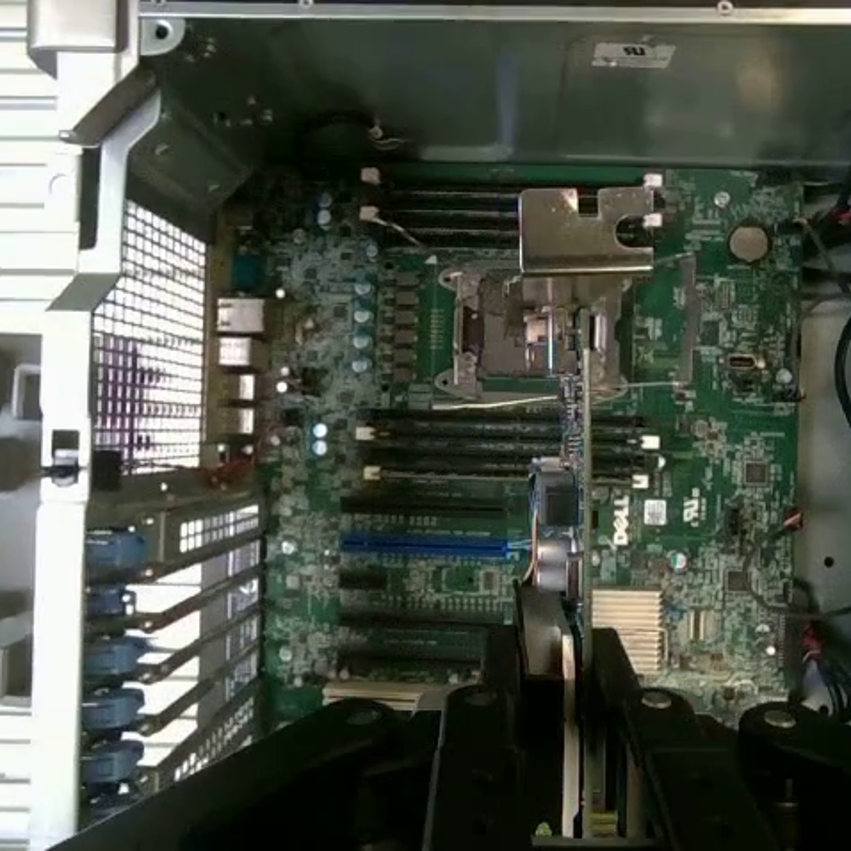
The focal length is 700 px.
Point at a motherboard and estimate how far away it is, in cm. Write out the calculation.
Location: (412, 408)
Edge pixels: (263, 445), (797, 438)
Apparent size = √((797 − 263)² + (445 − 438)²) = 534 px
Actual size ≈ 28.5 cm
Depth = focal length × actual size ÷ apparent size = 700 × 28.5 ÷ 534 = 37.4 cm
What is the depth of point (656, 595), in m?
0.367
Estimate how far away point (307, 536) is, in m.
0.381
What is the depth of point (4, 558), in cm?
40.1
